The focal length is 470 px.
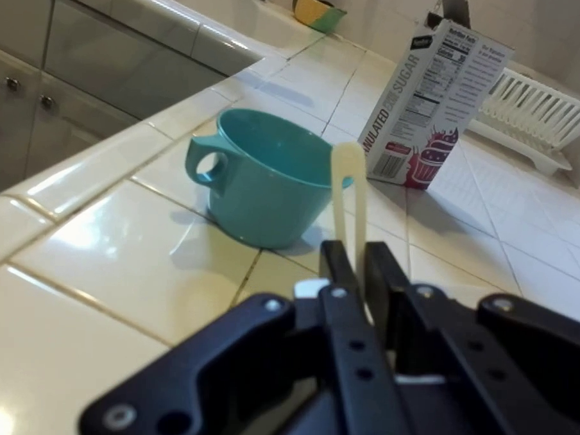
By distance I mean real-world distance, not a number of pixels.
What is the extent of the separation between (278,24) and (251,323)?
45.00 inches

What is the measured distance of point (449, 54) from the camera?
44.6cm

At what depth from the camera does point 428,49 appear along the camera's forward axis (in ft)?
1.44

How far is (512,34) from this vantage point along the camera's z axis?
1.27 m

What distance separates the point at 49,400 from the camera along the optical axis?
0.17 m

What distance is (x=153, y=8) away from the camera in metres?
0.77

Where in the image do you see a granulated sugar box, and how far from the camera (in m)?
(430, 104), 0.471 m

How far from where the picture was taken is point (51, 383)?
0.578 ft

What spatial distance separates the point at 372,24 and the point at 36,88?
2.860ft

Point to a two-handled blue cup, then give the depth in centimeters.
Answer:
[271, 193], 27.3 centimeters

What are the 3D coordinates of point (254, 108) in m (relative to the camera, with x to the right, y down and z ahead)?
(-0.041, -0.126, 0.539)

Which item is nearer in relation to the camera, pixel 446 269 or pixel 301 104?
pixel 446 269

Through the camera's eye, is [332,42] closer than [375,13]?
Yes

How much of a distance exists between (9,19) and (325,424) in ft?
3.20

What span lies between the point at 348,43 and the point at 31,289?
1.20m

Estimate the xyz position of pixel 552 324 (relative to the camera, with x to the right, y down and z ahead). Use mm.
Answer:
(61, 25, 113)

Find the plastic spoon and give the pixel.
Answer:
(360, 213)

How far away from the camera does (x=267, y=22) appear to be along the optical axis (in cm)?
114.5

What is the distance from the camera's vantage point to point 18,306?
0.20 meters

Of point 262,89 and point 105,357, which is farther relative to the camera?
point 262,89
